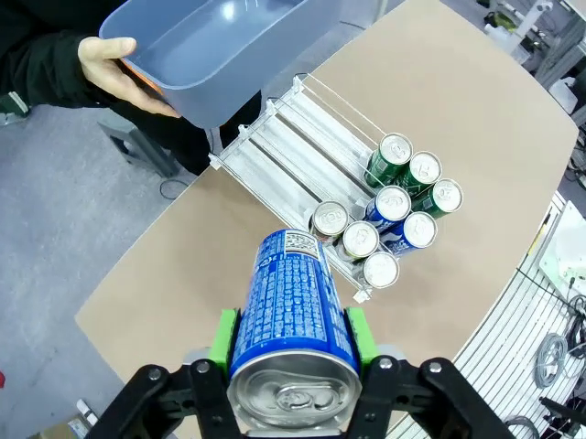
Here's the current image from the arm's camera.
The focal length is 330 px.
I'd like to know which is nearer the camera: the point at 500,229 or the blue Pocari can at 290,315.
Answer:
blue Pocari can at 290,315
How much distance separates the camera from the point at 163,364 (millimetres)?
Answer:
543
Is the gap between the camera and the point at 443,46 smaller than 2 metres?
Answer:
Yes.
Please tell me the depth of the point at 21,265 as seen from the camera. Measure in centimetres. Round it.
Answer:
142
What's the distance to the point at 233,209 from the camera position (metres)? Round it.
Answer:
0.60
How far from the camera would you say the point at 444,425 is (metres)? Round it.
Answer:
0.08
